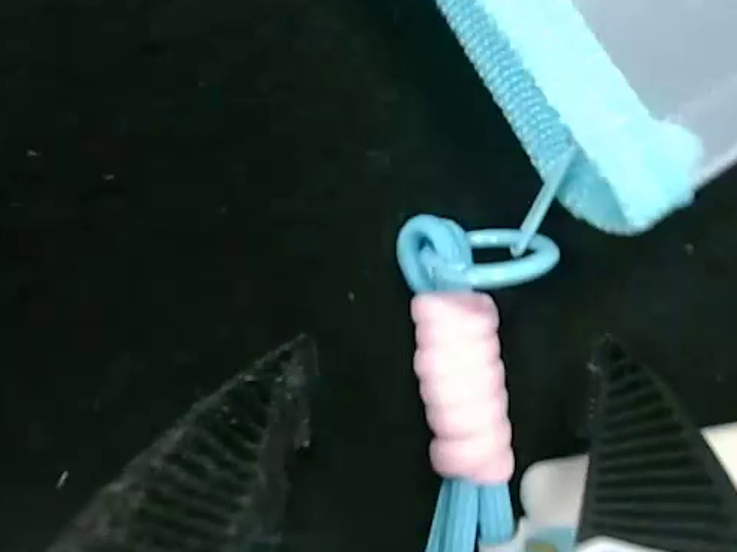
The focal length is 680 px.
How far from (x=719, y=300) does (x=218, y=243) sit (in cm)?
9.7

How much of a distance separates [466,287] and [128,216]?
0.207 ft

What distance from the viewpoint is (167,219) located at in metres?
0.126

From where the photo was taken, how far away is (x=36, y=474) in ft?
0.426

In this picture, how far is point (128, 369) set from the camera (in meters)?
0.129

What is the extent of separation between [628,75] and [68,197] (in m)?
0.105

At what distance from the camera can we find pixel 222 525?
8.7cm

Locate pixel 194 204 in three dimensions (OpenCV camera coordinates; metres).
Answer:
(-0.032, -0.013, 0.126)

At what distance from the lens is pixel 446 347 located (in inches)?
4.75

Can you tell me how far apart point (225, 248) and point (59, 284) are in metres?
0.031

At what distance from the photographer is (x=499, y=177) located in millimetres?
128

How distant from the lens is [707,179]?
129 millimetres

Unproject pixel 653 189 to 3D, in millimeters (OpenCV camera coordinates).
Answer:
(38, -12, 90)

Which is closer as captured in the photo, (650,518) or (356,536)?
(650,518)

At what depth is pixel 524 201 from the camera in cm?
12.8

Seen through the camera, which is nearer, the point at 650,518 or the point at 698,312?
the point at 650,518

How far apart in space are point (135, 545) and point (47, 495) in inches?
2.32

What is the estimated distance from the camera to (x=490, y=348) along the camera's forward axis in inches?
4.80

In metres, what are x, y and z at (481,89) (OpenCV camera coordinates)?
(0.021, -0.035, 0.126)

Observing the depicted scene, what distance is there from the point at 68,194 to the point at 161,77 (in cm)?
2.7
